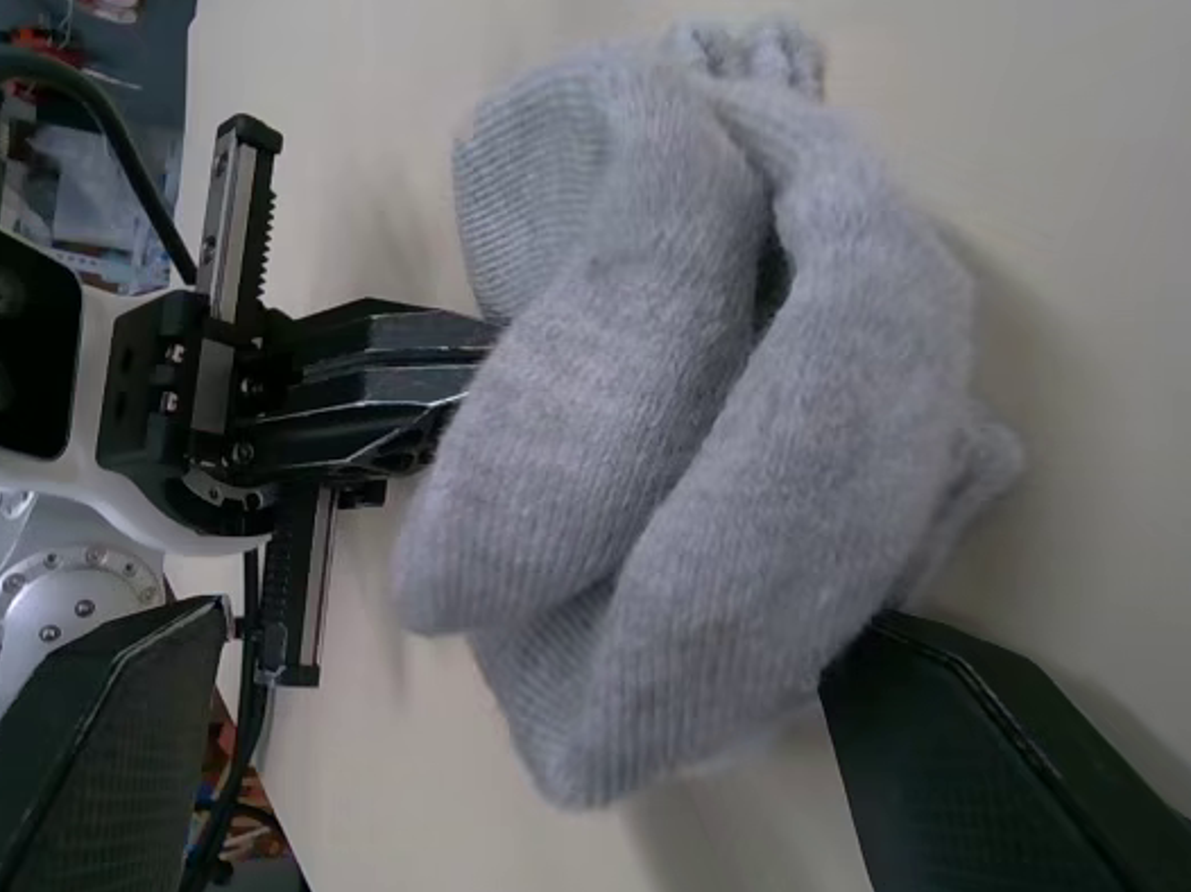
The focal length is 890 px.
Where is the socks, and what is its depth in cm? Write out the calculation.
Location: (700, 424)
Opposite edges: (396, 574), (926, 218)
Apparent span = sqrt((926 - 396)^2 + (574 - 218)^2) = 638 px
Actual span ≈ 5.9 cm
Depth = focal length * actual span / apparent span = 890 * 5.9 / 638 = 8.2 cm
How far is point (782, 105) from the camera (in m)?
0.09
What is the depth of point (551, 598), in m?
0.08
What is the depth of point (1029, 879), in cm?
6.3
